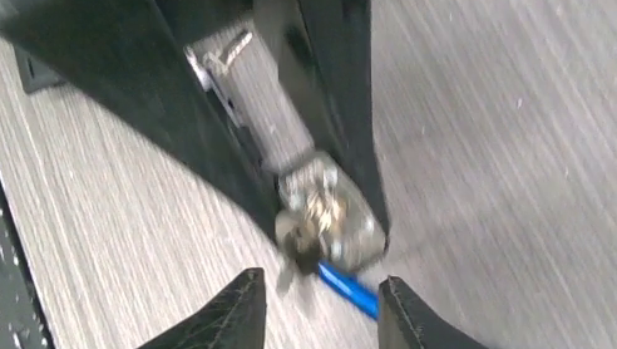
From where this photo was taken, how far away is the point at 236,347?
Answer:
Roughly 10.2 centimetres from the viewpoint.
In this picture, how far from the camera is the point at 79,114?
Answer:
The camera is 34.7 centimetres from the point at 79,114.
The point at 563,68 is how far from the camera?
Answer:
Close to 28.9 centimetres.
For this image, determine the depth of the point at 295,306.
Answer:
Its depth is about 29.7 centimetres.
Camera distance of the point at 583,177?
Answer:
Close to 27.6 centimetres.
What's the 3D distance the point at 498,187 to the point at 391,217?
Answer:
Roughly 5.9 centimetres in a straight line.
